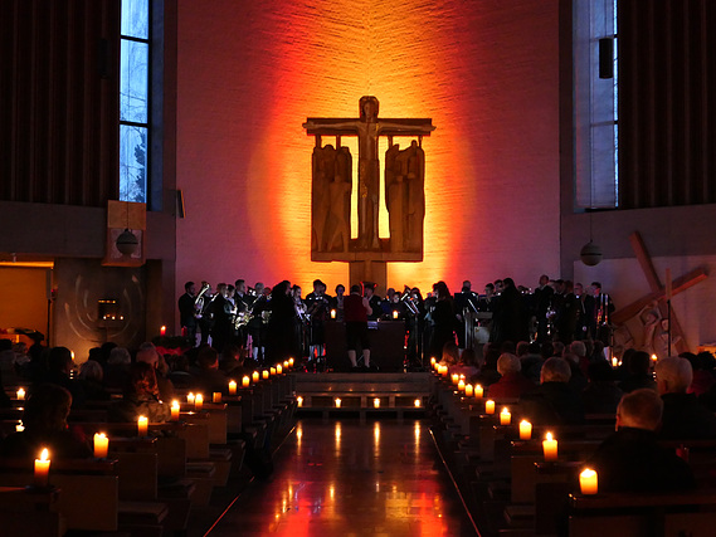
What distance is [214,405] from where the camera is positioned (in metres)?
7.35

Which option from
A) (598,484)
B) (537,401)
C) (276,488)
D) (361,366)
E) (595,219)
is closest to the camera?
(598,484)

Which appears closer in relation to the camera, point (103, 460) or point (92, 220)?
point (103, 460)

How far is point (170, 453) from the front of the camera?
5.77m

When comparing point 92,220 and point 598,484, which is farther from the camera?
point 92,220

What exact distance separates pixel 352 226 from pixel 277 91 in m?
2.82

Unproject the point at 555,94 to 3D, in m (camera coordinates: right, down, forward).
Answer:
(3.32, -2.92, 17.49)

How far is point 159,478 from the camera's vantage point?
570 cm

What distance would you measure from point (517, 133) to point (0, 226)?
8610 mm

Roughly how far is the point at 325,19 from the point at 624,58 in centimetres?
548

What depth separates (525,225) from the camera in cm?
1764

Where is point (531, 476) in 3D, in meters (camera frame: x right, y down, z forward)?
(0.85, 1.01, 5.09)

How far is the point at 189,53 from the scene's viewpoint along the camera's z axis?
17641mm

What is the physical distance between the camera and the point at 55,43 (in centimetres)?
1675

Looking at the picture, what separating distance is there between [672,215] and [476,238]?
3382mm

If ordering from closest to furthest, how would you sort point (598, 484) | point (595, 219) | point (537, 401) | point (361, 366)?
point (598, 484)
point (537, 401)
point (361, 366)
point (595, 219)

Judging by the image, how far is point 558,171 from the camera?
1739cm

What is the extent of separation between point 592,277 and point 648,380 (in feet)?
33.7

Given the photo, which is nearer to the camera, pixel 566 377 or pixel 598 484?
pixel 598 484

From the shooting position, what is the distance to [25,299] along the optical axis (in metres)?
20.4

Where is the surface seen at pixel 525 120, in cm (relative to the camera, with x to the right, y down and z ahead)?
(285, -253, 1775)

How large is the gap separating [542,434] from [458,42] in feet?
45.3

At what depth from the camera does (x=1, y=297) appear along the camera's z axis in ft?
65.9
